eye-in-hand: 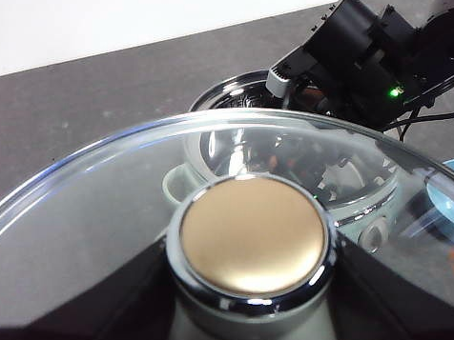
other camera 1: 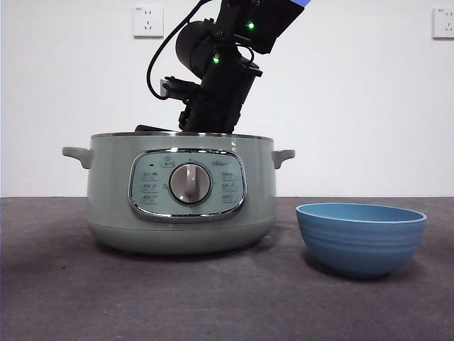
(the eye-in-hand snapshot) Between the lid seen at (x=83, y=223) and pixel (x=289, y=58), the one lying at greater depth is pixel (x=289, y=58).
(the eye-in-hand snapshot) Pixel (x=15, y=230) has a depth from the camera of 168 mm.
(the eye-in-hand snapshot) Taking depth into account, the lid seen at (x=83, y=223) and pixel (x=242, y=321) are 101 mm apart.
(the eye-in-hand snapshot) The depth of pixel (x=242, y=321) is 93 mm.
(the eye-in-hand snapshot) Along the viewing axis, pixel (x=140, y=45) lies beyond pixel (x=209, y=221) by 788 mm.
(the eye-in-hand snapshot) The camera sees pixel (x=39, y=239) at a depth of 167 mm.
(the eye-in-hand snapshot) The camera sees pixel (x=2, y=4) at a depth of 753 mm.
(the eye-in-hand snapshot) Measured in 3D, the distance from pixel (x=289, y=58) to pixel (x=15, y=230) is 290 mm.
